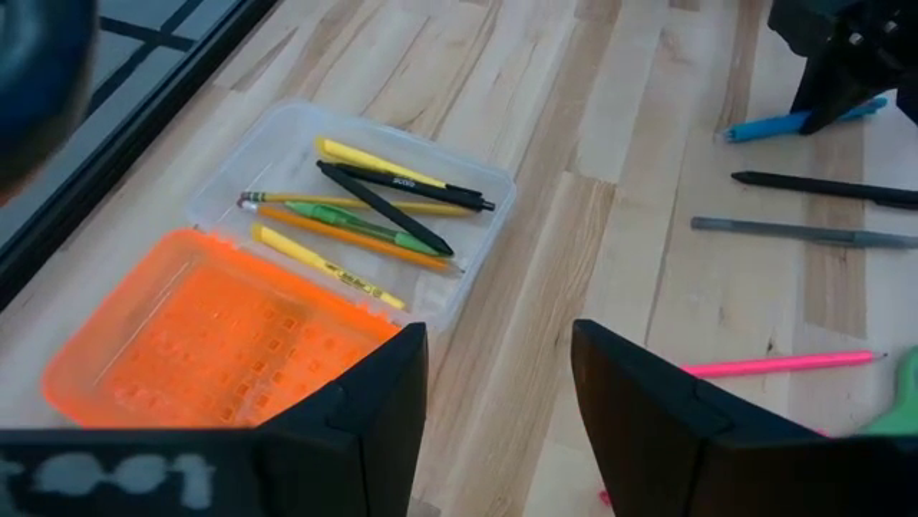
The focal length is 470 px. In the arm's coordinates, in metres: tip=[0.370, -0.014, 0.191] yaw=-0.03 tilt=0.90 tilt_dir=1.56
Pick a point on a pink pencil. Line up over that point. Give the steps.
Pink pencil: pixel (756, 366)
Where the gripper would land: (486, 468)
Gap right in the picture ≈ 0.172 m
Gap up in the picture ≈ 0.057 m
Picture right, in the arm's axes = (cos(yaw), sin(yaw)) = (cos(-0.03), sin(-0.03)) = (1.000, -0.030)
Picture up, in the arm's axes = (-sin(yaw), cos(yaw)) = (0.030, 1.000)
Move = gap right · picture right + gap up · picture up = 0.172 · (1.000, -0.030) + 0.057 · (0.030, 1.000) = (0.174, 0.052) m
Goal = tip + move = (0.370, -0.014) + (0.174, 0.052) = (0.544, 0.038) m
Distance to move = √(0.174² + 0.052²) = 0.182 m
Already lined up (within 0.02 m)? 0.182 ≥ 0.02, so no
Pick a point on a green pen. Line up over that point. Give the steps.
Green pen: pixel (333, 216)
Where the gripper would land: (486, 468)
Gap right in the picture ≈ -0.112 m
Gap up in the picture ≈ 0.174 m
Picture right, in the arm's axes = (cos(yaw), sin(yaw)) = (cos(-0.03), sin(-0.03)) = (1.000, -0.030)
Picture up, in the arm's axes = (-sin(yaw), cos(yaw)) = (0.030, 1.000)
Move = gap right · picture right + gap up · picture up = -0.112 · (1.000, -0.030) + 0.174 · (0.030, 1.000) = (-0.107, 0.177) m
Goal = tip + move = (0.370, -0.014) + (-0.107, 0.177) = (0.263, 0.163) m
Distance to move = √((-0.107)² + 0.177²) = 0.207 m
Already lined up (within 0.02 m)? 0.207 ≥ 0.02, so no
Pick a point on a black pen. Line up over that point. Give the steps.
Black pen: pixel (365, 194)
Where the gripper would land: (486, 468)
Gap right in the picture ≈ -0.090 m
Gap up in the picture ≈ 0.191 m
Picture right, in the arm's axes = (cos(yaw), sin(yaw)) = (cos(-0.03), sin(-0.03)) = (1.000, -0.030)
Picture up, in the arm's axes = (-sin(yaw), cos(yaw)) = (0.030, 1.000)
Move = gap right · picture right + gap up · picture up = -0.090 · (1.000, -0.030) + 0.191 · (0.030, 1.000) = (-0.084, 0.194) m
Goal = tip + move = (0.370, -0.014) + (-0.084, 0.194) = (0.286, 0.180) m
Distance to move = √((-0.084)² + 0.194²) = 0.211 m
Already lined up (within 0.02 m)? 0.211 ≥ 0.02, so no
